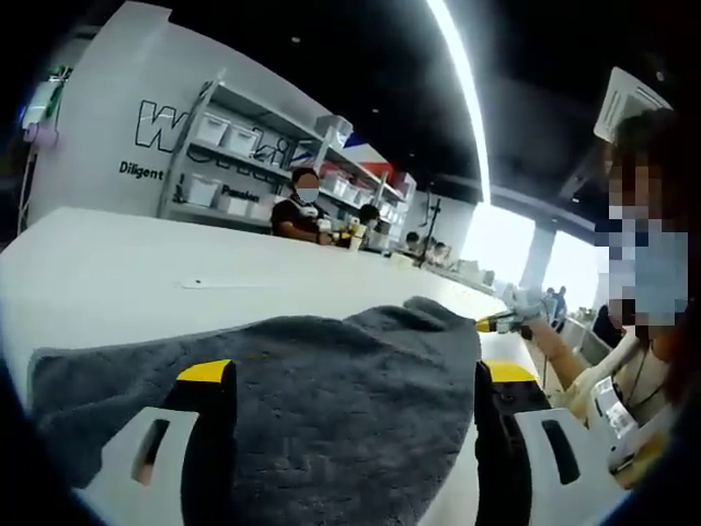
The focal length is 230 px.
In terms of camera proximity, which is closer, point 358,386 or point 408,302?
point 358,386

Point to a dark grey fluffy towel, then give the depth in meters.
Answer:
[351,382], 0.217 meters

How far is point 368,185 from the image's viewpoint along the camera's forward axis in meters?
4.425

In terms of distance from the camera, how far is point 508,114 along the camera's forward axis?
6.629 ft

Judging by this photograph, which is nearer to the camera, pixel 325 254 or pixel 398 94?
pixel 325 254

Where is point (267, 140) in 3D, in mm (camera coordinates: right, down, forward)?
(-1111, -1558, 2532)

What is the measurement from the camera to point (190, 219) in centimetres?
201.8

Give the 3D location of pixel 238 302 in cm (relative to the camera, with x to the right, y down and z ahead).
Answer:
(-17.9, 6.2, 32.3)

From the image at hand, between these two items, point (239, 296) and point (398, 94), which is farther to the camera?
point (398, 94)

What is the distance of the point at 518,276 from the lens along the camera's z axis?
4.827m

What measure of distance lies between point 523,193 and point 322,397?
580.6 cm

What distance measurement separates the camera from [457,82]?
5.985 feet

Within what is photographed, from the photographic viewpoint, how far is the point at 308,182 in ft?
5.978

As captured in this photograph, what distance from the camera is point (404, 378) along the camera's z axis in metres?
0.241

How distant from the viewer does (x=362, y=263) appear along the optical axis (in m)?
1.177

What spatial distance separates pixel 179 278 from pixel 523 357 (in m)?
0.757

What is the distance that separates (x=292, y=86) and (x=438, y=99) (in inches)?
77.21

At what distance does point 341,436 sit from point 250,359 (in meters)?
0.115

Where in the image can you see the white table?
(131, 264)
